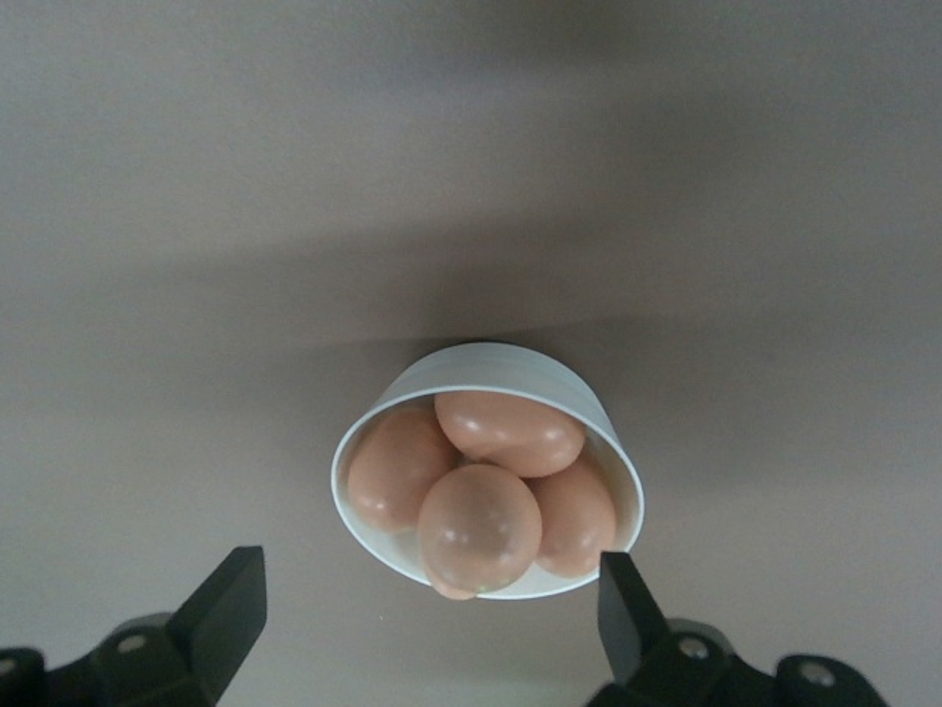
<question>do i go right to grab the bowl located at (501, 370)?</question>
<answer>Yes.</answer>
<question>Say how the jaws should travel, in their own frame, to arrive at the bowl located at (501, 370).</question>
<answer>Right: 20 mm / up: 50 mm / forward: 39 mm.</answer>
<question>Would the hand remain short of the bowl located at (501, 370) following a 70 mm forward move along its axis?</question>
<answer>No.</answer>
